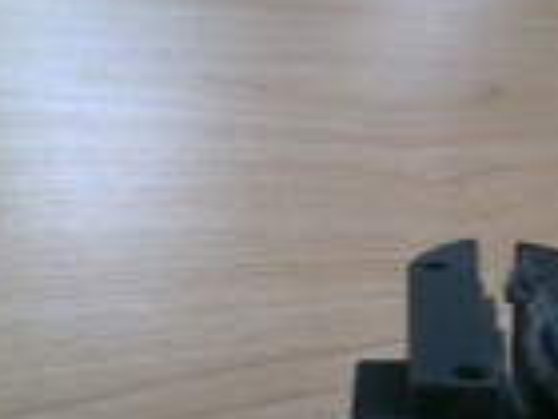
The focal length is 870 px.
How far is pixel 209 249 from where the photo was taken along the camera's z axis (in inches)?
7.25

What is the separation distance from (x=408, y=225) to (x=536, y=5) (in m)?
0.174

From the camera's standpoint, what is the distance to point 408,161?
229 mm

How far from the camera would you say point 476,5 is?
325mm

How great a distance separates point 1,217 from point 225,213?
4.5 cm

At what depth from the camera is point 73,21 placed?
9.60 inches

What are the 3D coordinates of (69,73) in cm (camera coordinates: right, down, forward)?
(-4.9, -3.2, 22.4)

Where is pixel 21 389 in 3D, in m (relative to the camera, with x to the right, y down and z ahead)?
(-0.042, 0.030, 0.147)

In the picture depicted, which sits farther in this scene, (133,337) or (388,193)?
(388,193)

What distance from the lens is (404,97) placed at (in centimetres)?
25.5

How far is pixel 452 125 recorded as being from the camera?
0.819 feet

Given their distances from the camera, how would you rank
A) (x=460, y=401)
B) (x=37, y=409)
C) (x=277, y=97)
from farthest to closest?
1. (x=277, y=97)
2. (x=37, y=409)
3. (x=460, y=401)

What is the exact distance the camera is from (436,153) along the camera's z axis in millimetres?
236

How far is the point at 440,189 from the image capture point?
222 millimetres

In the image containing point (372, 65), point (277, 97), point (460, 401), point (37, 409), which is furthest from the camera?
point (372, 65)

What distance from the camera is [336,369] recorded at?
0.165 m

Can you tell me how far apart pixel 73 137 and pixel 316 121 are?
0.206 feet

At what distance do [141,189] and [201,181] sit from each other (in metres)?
0.014

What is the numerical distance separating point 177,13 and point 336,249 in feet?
0.332

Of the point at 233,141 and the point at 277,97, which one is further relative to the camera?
the point at 277,97

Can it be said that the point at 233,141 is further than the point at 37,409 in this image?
Yes

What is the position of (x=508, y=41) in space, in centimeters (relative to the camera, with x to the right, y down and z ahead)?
(8.2, -6.0, 30.7)
